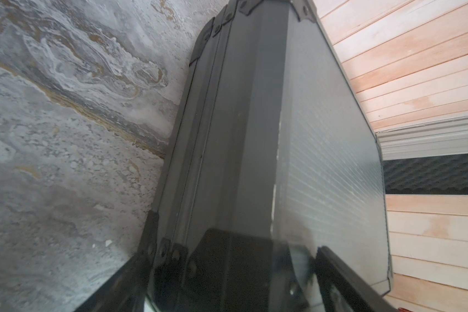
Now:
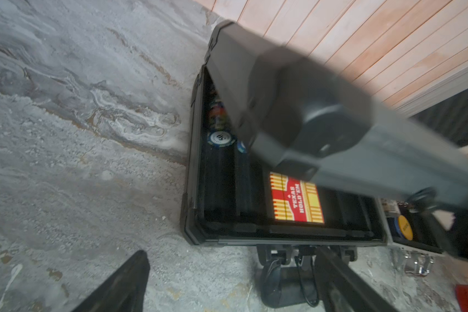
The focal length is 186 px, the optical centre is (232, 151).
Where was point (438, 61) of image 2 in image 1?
[423, 106]
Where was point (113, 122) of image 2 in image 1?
[35, 42]
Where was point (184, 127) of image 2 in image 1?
[171, 93]
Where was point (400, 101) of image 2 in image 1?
[376, 129]
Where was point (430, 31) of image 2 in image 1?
[436, 76]
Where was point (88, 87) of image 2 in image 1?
out of view
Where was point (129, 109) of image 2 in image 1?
[77, 29]
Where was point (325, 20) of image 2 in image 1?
[361, 17]
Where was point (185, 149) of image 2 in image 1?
[166, 130]
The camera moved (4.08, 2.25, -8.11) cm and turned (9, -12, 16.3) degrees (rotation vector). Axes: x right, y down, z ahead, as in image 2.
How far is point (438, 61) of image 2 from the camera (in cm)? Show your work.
Same point in image 1: (423, 106)
Lens distortion: small, but non-square pixels can throw off triangulation
Depth by eye ~ 55.2 cm
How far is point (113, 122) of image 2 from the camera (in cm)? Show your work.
Same point in image 1: (35, 42)
Lens distortion: small, but non-square pixels can throw off triangulation
Depth by eye ~ 21.4 cm
